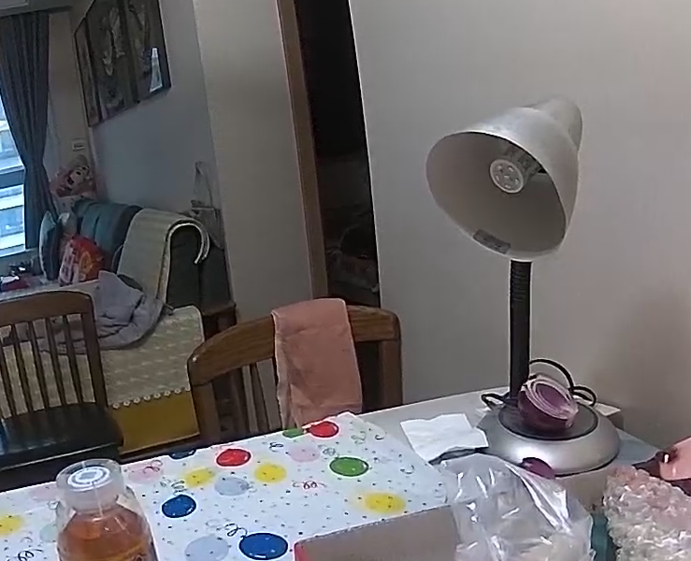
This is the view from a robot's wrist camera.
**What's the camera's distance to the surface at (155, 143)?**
2.80 metres.

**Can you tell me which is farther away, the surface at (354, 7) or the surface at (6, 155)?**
The surface at (6, 155).

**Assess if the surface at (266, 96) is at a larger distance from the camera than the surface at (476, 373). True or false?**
True.

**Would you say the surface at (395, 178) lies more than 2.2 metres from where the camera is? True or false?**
False.

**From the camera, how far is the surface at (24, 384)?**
1.83 metres.

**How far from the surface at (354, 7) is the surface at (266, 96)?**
0.99 metres.

